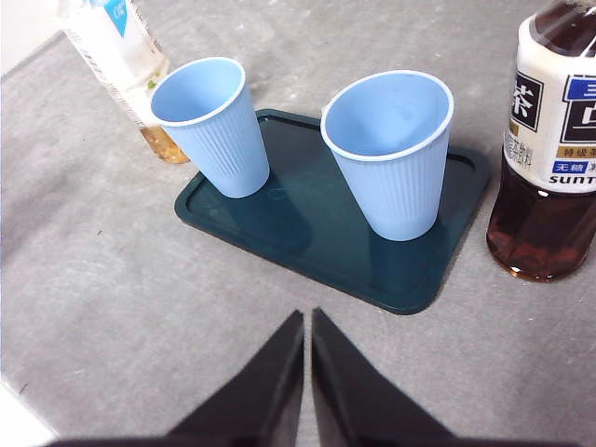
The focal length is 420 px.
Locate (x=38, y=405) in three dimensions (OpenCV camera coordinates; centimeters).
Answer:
(-21.2, 14.6, 33.4)

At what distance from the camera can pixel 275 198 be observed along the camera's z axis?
1.292ft

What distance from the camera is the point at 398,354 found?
287 millimetres

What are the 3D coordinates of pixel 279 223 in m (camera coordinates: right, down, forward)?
(-0.023, 0.002, 0.375)

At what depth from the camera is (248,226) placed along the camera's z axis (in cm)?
38.2

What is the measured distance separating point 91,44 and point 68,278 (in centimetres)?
21.7

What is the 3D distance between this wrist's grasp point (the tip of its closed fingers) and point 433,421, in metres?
0.056

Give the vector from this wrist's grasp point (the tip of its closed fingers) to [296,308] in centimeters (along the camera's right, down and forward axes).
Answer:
(-0.8, 3.8, 20.3)

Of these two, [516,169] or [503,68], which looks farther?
[503,68]

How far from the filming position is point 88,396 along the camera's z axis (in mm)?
329

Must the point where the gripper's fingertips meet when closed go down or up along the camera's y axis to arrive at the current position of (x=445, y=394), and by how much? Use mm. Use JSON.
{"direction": "down", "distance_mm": 79}

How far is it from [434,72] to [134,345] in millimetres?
391

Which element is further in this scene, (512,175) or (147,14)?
(147,14)

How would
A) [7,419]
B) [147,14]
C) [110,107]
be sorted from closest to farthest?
[7,419]
[110,107]
[147,14]

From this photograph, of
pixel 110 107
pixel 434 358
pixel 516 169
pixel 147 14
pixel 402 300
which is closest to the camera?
pixel 516 169

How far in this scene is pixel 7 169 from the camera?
55.0 centimetres

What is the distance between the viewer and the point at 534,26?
18.5cm

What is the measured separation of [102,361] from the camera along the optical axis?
1.126 feet

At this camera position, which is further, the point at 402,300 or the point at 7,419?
the point at 7,419

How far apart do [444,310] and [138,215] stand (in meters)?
0.311

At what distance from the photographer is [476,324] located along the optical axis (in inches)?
11.21

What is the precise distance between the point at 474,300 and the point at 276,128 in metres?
0.270

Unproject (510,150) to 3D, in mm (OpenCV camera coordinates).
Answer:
(109, -38, 224)

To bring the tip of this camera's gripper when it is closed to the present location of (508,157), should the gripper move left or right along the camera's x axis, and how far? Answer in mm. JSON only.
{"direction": "right", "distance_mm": 110}

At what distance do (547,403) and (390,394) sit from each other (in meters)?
0.225

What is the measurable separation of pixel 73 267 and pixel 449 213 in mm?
356

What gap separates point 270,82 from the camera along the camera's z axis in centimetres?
51.1
